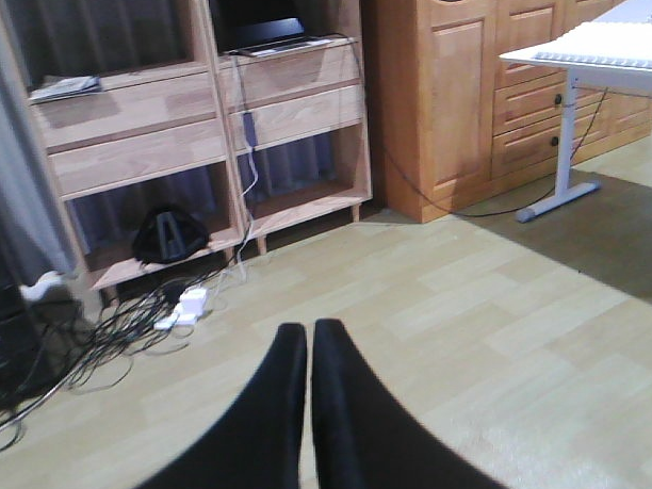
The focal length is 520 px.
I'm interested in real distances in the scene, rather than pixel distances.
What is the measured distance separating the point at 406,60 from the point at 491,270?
0.84 m

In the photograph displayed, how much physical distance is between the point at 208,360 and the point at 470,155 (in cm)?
137.3

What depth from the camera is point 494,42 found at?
2.08 metres

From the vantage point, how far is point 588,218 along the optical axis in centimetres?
214.1

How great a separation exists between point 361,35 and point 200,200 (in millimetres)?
967

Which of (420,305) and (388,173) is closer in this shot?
(420,305)

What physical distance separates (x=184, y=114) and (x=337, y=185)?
86.0 centimetres

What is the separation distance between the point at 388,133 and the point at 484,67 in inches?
17.78

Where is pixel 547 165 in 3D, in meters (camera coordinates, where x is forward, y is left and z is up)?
(2.546, -1.052, 0.378)

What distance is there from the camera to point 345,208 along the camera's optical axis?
2415mm

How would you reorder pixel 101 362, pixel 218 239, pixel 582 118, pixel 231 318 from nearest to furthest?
1. pixel 101 362
2. pixel 231 318
3. pixel 218 239
4. pixel 582 118

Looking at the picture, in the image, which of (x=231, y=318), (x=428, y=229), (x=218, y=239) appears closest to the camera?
(x=231, y=318)

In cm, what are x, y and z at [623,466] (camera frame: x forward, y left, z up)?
(115.5, -62.8, -46.8)

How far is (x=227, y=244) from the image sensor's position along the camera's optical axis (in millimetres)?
2003

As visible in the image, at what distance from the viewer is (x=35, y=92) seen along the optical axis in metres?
1.53

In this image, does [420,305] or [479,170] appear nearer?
[420,305]

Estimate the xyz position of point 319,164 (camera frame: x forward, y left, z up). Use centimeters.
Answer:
(251.5, 3.4, 38.5)

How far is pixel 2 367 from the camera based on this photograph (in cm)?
144.4

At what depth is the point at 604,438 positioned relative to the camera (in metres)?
1.22

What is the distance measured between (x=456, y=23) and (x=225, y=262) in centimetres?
127.0

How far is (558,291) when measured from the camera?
173.1cm

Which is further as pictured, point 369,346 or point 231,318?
point 231,318

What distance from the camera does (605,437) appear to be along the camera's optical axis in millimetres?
1227
